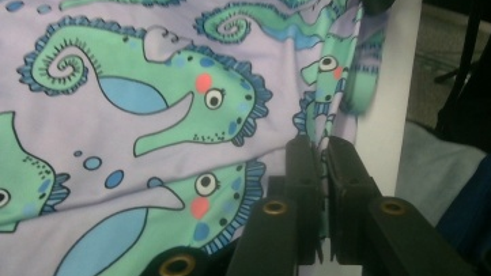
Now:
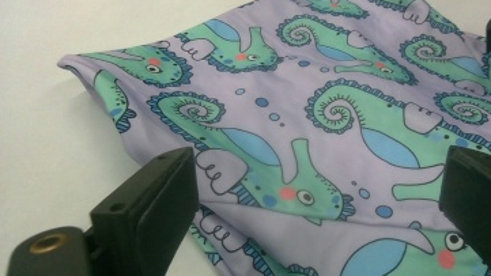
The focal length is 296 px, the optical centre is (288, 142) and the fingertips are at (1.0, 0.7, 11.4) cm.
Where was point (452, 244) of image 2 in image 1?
[204, 188]
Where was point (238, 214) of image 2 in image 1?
out of view
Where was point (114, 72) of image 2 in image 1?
out of view
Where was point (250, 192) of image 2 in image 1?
out of view
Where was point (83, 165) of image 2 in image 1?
out of view
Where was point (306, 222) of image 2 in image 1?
out of view
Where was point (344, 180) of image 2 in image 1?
[65, 153]
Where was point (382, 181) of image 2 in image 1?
[123, 138]
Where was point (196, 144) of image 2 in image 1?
out of view
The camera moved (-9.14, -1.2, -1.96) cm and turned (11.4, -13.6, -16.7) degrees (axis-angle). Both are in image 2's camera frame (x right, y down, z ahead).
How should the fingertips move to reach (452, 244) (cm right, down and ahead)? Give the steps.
Match in image 1: (204, 188)
Lens distortion: small
Without the rotation = (204, 188) rotated by (-11.4, 13.6, 16.7) degrees = (256, 230)
Disparity in x = 256 - 452 = -196 px
Pixels from centre = 256 - 288 = -32 px
Depth = (focal length * move right - pixels from centre * move ahead) / disparity = (296 * (-9.14) - (-32) * (-1.96)) / (-196) = (-2705.44 - 62.72) / (-196) = -2768.16 / (-196) = 14.1 cm
Right of the camera = (x - centre x) * depth / focal length = (452 - 288) * 14.1 / 296 = 7.8 cm
Down from the camera = (y - centre y) * depth / focal length = (244 - 142) * 14.1 / 296 = 4.9 cm
From the fingertips = (right, down, depth) - fingertips = (7.8, 4.9, 14.1) - (1.0, 0.7, 11.4) = (6.8, 4.2, 2.7) cm
If I closed now, would that point be between the fingertips? no
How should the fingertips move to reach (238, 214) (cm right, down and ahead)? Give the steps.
Match in image 1: out of view, so can't triangulate
Estimated depth: about 13.0 cm
Right of the camera = (x - centre x) * depth / focal length = (238 - 288) * 13.0 / 296 = -2.2 cm
Down from the camera = (y - centre y) * depth / focal length = (214 - 142) * 13.0 / 296 = 3.2 cm
From the fingertips = (right, down, depth) - fingertips = (-2.2, 3.2, 13.0) - (1.0, 0.7, 11.4) = (-3.2, 2.5, 1.6) cm
If I closed now, would that point be between the fingertips? no
